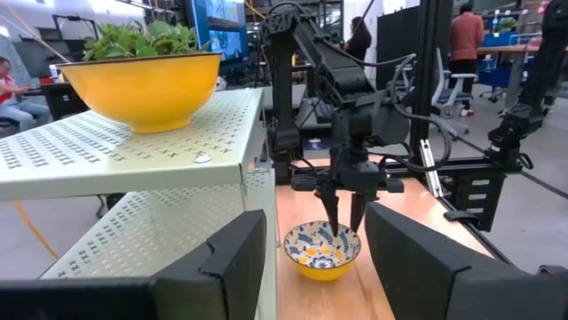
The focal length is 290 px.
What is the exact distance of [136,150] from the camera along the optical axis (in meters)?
0.179

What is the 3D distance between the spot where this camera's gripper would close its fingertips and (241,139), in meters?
0.095

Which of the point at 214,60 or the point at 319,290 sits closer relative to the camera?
the point at 214,60

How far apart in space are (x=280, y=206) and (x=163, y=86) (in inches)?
19.82

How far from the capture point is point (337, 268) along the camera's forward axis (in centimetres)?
41.3

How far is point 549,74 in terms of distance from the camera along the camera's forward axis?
2.087ft

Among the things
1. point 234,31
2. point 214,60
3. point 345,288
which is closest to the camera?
point 214,60

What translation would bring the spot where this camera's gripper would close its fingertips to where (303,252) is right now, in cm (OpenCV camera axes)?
(1.9, 13.5, 38.8)

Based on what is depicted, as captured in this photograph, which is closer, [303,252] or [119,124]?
[119,124]

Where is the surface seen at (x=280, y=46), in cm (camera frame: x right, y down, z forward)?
(-1.3, -24.7, 61.1)

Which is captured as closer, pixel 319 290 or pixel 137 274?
pixel 137 274

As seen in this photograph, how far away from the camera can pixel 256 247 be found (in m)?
0.087

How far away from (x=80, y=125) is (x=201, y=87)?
0.129 m

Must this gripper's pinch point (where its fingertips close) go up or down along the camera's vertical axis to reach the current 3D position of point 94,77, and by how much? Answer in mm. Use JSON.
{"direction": "up", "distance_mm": 76}

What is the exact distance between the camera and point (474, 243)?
1.673 ft

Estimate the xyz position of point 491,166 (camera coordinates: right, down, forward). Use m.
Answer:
(0.546, 0.010, 0.757)

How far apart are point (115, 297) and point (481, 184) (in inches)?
36.21

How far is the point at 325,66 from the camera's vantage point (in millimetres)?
441

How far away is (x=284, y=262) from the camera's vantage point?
50.1cm

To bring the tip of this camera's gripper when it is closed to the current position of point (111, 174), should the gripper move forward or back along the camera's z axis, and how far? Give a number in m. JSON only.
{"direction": "forward", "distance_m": 0.037}

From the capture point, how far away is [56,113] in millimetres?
3315

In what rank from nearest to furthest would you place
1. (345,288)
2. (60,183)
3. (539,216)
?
(60,183), (345,288), (539,216)

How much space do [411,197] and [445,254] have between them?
0.666m

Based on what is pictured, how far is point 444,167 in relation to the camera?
0.777 metres

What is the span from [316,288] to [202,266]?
1.379 ft

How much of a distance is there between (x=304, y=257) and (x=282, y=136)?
12.47 inches

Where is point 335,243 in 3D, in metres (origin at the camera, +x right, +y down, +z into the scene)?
(0.085, 0.139, 0.498)
